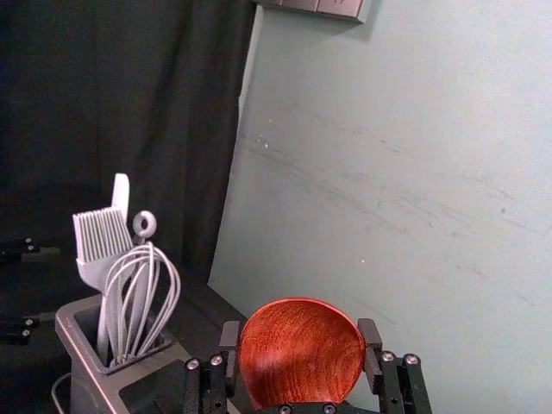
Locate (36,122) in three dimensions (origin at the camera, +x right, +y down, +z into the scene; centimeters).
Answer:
(-46.8, -16.8, 66.0)

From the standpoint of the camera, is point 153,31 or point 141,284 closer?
point 141,284

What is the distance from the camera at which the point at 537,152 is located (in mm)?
517

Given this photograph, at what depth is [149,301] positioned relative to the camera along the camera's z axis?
0.231 meters

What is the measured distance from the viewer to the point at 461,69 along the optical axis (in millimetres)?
560

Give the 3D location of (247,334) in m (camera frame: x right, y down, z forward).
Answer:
(-0.013, 0.057, 0.152)

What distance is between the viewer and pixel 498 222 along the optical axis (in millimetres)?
563

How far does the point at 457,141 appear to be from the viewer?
0.581 meters

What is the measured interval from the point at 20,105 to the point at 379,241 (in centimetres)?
74.1

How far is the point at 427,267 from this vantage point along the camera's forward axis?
0.646 m

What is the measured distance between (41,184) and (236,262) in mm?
503

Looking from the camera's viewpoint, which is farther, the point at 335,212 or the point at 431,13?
the point at 335,212

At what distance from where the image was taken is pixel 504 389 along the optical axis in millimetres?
598

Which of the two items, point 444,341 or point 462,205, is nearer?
point 462,205

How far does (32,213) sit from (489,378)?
89.9 cm

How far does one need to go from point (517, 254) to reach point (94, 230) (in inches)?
24.34

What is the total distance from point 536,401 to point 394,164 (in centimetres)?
47.0

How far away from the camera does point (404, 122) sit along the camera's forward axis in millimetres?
630

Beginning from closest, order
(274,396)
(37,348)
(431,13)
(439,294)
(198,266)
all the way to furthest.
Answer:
1. (274,396)
2. (37,348)
3. (431,13)
4. (439,294)
5. (198,266)

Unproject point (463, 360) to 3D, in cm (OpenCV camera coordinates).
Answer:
(35.3, 28.8, 63.2)

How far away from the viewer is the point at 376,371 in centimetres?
12.9

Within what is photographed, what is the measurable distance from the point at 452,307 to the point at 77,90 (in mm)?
843

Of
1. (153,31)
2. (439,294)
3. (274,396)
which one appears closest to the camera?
(274,396)
